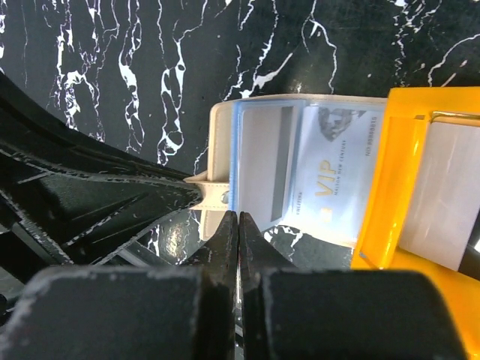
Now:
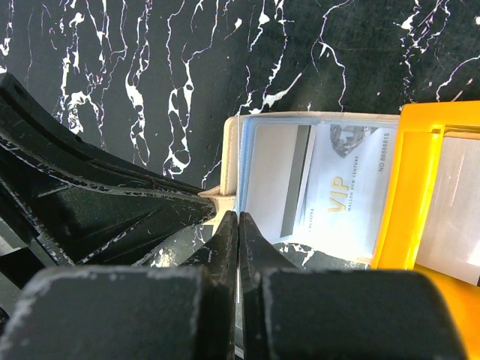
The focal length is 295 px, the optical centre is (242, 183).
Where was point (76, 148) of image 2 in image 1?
[58, 135]
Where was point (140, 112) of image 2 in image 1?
[134, 93]
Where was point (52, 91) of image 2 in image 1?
[49, 70]
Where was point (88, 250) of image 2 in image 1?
[73, 234]
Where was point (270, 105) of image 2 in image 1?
[260, 86]
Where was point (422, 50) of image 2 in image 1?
[416, 29]
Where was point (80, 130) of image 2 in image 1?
[77, 109]
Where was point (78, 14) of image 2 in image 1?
out of view
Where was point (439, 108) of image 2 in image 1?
[423, 94]
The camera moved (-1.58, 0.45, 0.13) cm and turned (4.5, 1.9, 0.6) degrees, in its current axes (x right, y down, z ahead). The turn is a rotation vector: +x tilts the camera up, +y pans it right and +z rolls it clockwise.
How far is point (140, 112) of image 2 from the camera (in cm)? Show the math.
Match in image 1: (134, 93)
Lens distortion: small
Corrected for the turn = (134, 93) rotated by (-4.5, -1.9, -0.6) degrees = (124, 118)
Disparity in x = 124 − 140 = -16 px
Pixels from centre = 124 − 242 = -118 px
Depth = (focal length × move right − pixels from centre × move ahead) ÷ disparity = (295 × (-1.58) − (-118) × 0.13) ÷ (-16) = (-466.1 − (-15.34)) ÷ (-16) = -450.76 ÷ (-16) = 28.2 cm
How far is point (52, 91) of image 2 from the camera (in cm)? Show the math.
Match in image 1: (49, 70)
Lens distortion: small
Corrected for the turn = (49, 70) rotated by (-4.5, -1.9, -0.6) degrees = (39, 96)
Disparity in x = 39 − 52 = -13 px
Pixels from centre = 39 − 242 = -203 px
Depth = (focal length × move right − pixels from centre × move ahead) ÷ disparity = (295 × (-1.58) − (-203) × 0.13) ÷ (-13) = (-466.1 − (-26.39)) ÷ (-13) = -439.71 ÷ (-13) = 33.8 cm
